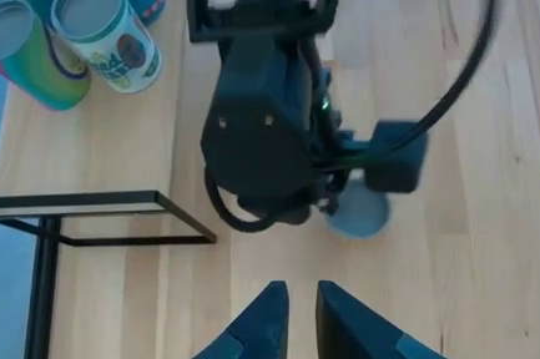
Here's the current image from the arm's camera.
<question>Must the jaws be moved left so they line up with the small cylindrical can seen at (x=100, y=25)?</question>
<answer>yes</answer>
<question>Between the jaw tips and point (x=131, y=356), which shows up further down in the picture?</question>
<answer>point (x=131, y=356)</answer>
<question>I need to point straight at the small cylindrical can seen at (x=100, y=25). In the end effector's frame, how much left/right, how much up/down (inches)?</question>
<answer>left by 5.7 and up by 4.0</answer>
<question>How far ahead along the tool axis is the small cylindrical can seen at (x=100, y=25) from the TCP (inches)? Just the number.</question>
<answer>10.7</answer>
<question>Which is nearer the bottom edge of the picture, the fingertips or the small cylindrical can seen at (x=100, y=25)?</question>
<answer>the fingertips</answer>
